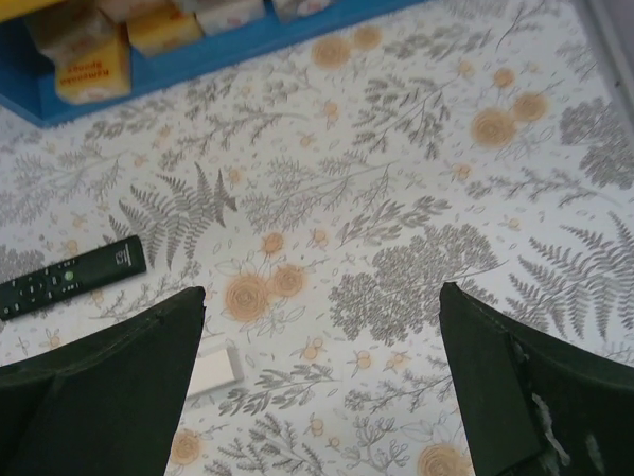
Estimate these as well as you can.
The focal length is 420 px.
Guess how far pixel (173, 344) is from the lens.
Approx. 11.9cm
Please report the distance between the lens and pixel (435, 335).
Approx. 35.5cm
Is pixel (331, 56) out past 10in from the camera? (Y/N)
Y
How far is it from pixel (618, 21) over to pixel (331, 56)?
Approx. 28.0cm
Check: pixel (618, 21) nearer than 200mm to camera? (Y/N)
N
